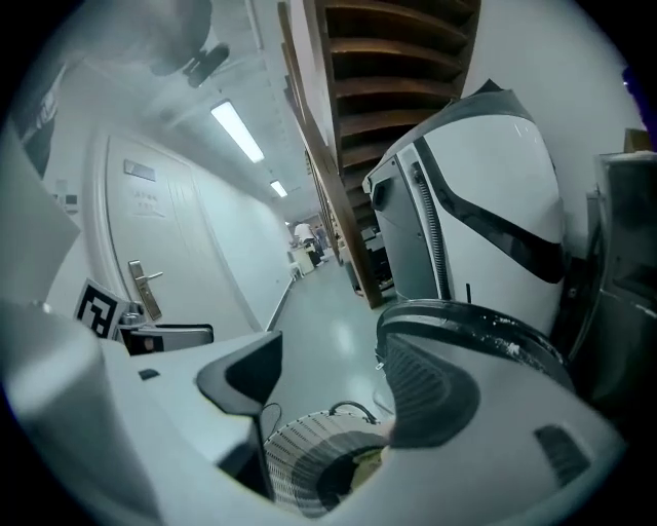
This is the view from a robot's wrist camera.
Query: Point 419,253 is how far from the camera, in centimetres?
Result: 49.4 centimetres
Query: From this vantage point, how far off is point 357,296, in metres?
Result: 1.881 metres
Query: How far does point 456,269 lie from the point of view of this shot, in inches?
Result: 14.6 inches
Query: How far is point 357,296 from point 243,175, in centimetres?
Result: 325.7 centimetres
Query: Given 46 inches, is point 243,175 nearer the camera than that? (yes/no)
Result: no
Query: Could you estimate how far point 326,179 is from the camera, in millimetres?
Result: 1222 millimetres
